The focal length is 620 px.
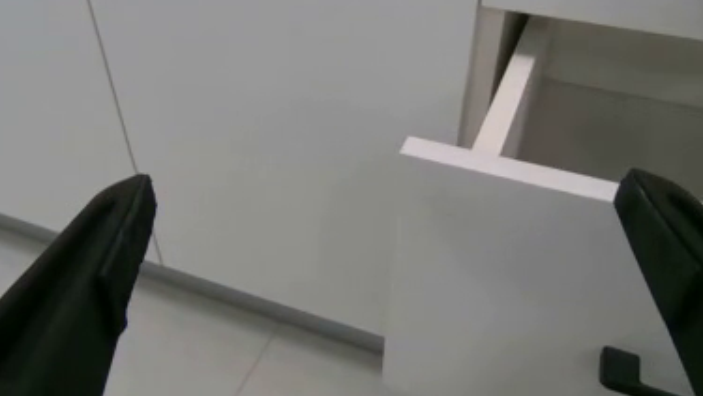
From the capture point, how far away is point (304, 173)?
0.630m

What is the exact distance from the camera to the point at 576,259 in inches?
13.15

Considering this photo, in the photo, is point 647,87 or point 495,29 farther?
point 647,87

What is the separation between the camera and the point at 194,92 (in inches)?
24.52

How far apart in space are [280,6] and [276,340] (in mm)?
477

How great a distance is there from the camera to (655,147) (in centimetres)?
62.6

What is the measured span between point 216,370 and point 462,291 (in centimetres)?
52.8

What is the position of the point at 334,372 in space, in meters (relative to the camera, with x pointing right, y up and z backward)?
(-0.022, -0.233, -0.800)

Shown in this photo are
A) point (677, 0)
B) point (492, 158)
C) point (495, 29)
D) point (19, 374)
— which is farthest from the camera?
point (495, 29)

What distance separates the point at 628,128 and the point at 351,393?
0.457 metres

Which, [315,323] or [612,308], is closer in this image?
[612,308]

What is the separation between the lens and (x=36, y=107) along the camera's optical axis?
0.726 m

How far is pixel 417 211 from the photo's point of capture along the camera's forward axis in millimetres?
355

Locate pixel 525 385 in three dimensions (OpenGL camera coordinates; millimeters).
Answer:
(119, -128, -409)

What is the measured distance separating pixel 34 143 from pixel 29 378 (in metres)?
0.781

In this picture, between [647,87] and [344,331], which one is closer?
[647,87]

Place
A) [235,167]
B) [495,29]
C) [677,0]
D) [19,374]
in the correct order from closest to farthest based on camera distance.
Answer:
1. [19,374]
2. [677,0]
3. [495,29]
4. [235,167]

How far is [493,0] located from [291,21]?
0.174 meters

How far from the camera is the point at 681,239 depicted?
109 millimetres

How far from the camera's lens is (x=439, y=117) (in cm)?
53.8

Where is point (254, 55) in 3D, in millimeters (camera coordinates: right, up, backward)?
(-90, 131, -572)

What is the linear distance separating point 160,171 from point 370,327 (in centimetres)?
30.7

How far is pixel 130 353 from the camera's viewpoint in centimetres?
83.0
